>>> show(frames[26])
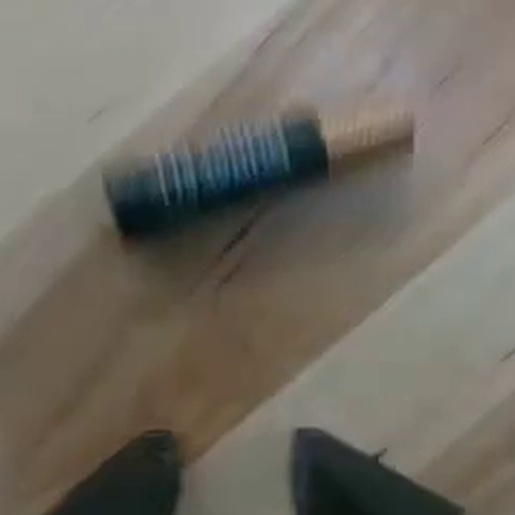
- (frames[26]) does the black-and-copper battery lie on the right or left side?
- left
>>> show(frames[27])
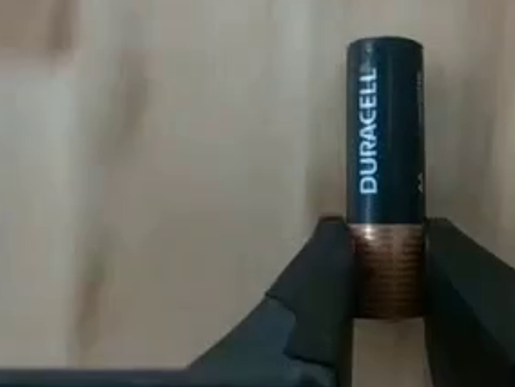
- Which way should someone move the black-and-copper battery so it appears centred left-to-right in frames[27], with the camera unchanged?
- left
